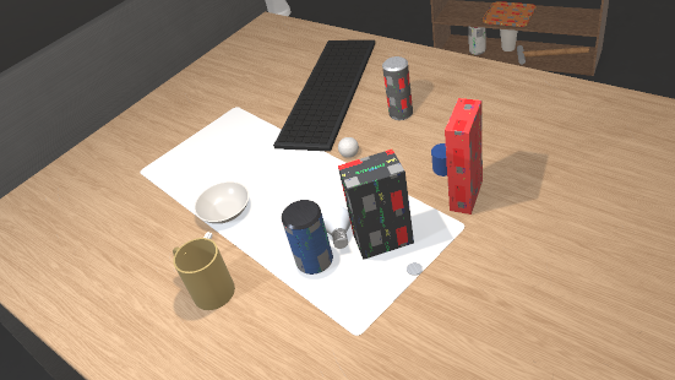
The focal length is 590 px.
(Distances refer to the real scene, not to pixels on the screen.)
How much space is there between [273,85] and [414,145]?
1.460 ft

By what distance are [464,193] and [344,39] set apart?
28.36 inches

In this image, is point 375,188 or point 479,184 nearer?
point 375,188

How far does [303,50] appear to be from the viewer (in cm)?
157.5

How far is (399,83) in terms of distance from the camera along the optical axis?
1216mm

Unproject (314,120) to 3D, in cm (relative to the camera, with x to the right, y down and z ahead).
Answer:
(-5.2, -15.5, 131.1)

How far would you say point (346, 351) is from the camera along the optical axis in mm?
902

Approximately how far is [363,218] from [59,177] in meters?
0.79

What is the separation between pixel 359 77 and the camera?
1.41 metres

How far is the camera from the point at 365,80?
142.2cm

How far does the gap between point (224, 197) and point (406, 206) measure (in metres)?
0.41

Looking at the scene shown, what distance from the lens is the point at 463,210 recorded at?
1.05m

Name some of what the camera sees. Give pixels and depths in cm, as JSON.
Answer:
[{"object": "box", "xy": [464, 155], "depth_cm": 96.3}, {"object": "can", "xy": [397, 87], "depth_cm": 122.1}, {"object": "bulb", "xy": [337, 224], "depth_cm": 103.2}]

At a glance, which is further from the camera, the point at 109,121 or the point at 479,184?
the point at 109,121

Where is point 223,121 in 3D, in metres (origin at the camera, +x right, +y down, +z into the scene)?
(-0.271, -0.162, 1.394)

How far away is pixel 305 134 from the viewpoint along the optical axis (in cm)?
128.2

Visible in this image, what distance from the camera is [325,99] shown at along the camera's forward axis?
1.36 meters
